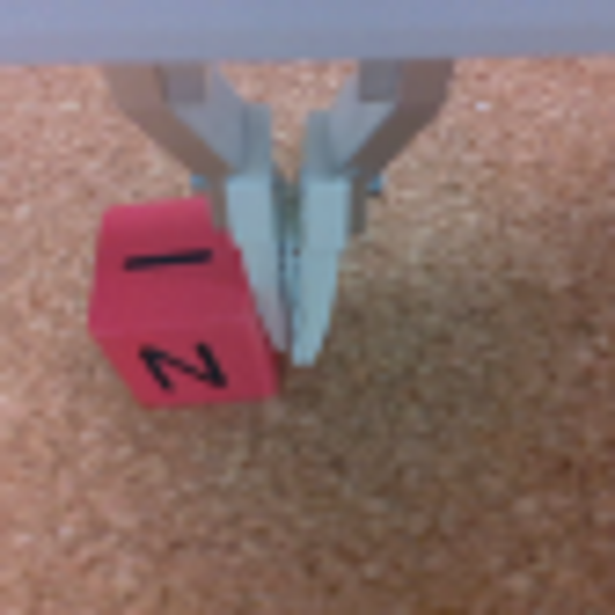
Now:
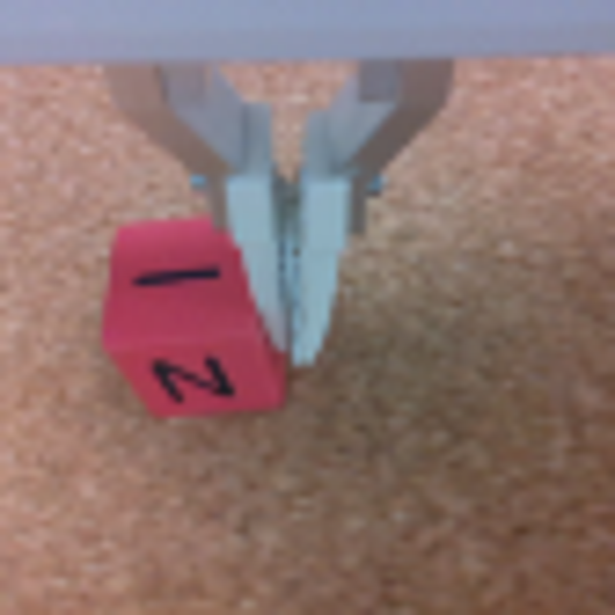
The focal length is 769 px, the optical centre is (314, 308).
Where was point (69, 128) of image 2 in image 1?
out of view
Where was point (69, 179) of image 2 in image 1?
out of view
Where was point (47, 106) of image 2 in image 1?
out of view
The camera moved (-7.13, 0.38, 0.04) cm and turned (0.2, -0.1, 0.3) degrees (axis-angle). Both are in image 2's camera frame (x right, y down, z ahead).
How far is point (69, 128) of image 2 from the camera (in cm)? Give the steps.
Match in image 1: out of view, so can't triangulate
Estimated depth ~ 25.5 cm
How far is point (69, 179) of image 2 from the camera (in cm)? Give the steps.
Match in image 1: out of view, so can't triangulate
Estimated depth ~ 24.3 cm
